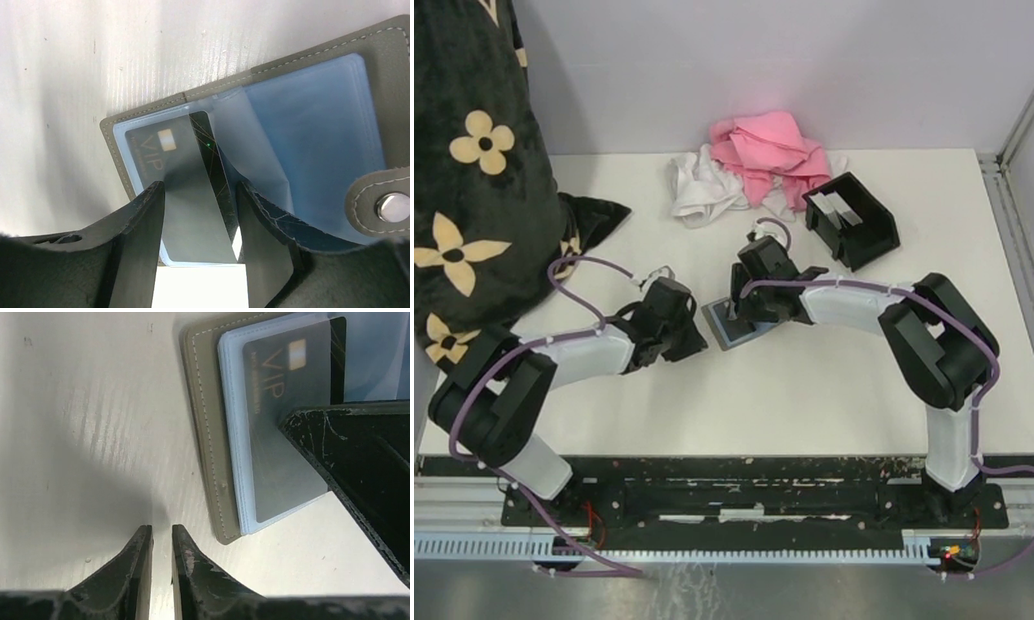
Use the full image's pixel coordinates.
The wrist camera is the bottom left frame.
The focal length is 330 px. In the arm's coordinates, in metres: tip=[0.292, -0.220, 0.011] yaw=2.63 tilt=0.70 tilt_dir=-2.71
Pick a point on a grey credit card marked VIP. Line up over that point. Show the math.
Grey credit card marked VIP: at (281, 474)
Where the gripper would land: (158, 529)
Offset right in the image ≈ 0.060 m
Offset up in the image ≈ 0.021 m
Image right, in the arm's axes = (cos(yaw), sin(yaw)) = (cos(2.63), sin(2.63)) = (-0.872, 0.490)
Image up, in the arm's axes = (-sin(yaw), cos(yaw)) = (-0.490, -0.872)
Move = offset right × image right + offset up × image up = 0.060 × (-0.872, 0.490) + 0.021 × (-0.490, -0.872) = (-0.063, 0.011) m
Goal = tip + move = (0.292, -0.220) + (-0.063, 0.011) = (0.229, -0.209) m
Length of the move = √((-0.063)² + 0.011²) = 0.064 m
Already lined up (within 0.02 m)? 0.064 ≥ 0.02, so no
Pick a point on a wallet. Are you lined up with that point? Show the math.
Wallet: at (204, 420)
Where the gripper would land: (158, 529)
Offset right in the image ≈ 0.022 m
Offset up in the image ≈ 0.049 m
Image right, in the arm's axes = (cos(yaw), sin(yaw)) = (cos(2.63), sin(2.63)) = (-0.872, 0.490)
Image up, in the arm's axes = (-sin(yaw), cos(yaw)) = (-0.490, -0.872)
Move = offset right × image right + offset up × image up = 0.022 × (-0.872, 0.490) + 0.049 × (-0.490, -0.872) = (-0.043, -0.032) m
Goal = tip + move = (0.292, -0.220) + (-0.043, -0.032) = (0.249, -0.252) m
Length of the move = √((-0.043)² + (-0.032)²) = 0.054 m
Lined up (within 0.02 m)? 0.054 ≥ 0.02, so no
